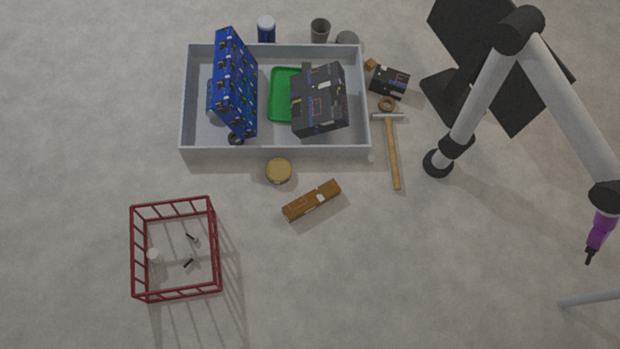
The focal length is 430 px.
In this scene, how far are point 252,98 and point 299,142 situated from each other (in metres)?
0.21

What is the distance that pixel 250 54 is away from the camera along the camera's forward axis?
57.44 inches

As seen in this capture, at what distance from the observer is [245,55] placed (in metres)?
1.41

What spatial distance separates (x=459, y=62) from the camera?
4.685ft

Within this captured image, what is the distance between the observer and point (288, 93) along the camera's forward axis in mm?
1496

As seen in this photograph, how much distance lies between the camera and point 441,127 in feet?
4.91

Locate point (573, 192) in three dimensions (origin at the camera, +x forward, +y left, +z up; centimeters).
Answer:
(144.0, -88.2, -6.1)

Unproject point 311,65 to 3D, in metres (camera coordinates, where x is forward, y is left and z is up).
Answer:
(1.553, -0.006, 0.393)

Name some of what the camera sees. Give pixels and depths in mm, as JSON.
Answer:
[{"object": "cube", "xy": [370, 64], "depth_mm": 1540}, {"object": "box", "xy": [389, 82], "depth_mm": 1467}, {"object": "can", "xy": [278, 171], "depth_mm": 1350}]

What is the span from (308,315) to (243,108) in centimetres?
64.0

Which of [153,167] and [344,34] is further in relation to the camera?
[344,34]

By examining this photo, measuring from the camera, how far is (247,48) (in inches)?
56.66

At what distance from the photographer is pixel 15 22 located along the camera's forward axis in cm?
153.0

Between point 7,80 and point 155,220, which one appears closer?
point 155,220

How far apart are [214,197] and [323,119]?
416 millimetres

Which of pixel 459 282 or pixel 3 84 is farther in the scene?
pixel 3 84

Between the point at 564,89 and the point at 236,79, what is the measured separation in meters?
0.86

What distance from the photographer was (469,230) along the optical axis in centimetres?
136.1
